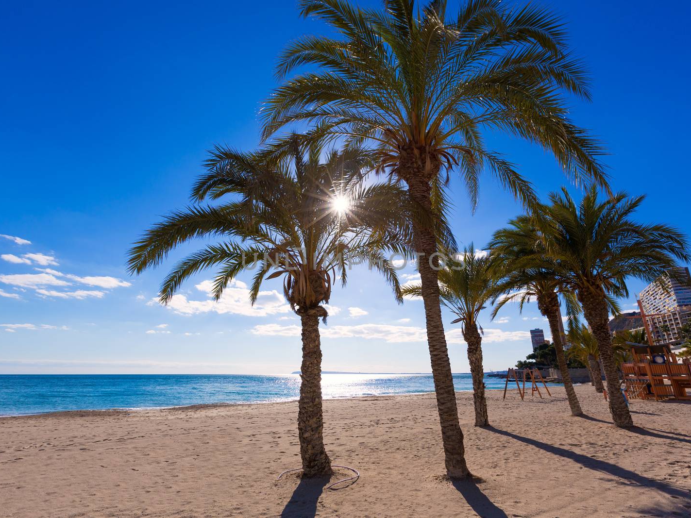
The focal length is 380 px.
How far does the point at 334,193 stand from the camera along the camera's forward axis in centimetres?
811

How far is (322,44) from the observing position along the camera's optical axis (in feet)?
24.9

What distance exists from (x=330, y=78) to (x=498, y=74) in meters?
3.22

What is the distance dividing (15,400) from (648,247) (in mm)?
57025

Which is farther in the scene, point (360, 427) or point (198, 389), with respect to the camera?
point (198, 389)

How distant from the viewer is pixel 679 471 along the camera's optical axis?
652 cm

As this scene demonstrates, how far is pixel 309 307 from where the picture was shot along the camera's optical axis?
8.02 m

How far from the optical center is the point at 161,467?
8764 millimetres

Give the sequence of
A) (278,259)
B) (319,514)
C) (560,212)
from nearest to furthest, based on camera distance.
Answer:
(319,514) < (278,259) < (560,212)

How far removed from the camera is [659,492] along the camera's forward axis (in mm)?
5480

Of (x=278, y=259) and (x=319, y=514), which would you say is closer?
(x=319, y=514)

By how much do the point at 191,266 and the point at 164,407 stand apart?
96.3 feet

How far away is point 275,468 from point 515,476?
491 centimetres

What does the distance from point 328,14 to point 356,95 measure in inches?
61.4

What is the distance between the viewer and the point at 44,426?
17.4m

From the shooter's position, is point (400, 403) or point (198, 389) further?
point (198, 389)

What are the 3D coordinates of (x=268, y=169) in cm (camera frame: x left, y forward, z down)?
(159, 797, -187)

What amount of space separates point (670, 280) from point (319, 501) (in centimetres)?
1308

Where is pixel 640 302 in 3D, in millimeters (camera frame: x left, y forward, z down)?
(-26119, 33232, 3854)

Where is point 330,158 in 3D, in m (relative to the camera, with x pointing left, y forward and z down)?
(0.33, 8.76, -2.32)

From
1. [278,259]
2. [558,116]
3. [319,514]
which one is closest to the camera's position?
[319,514]

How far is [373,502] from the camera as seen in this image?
5881 mm

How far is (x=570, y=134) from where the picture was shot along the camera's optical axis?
7086 mm
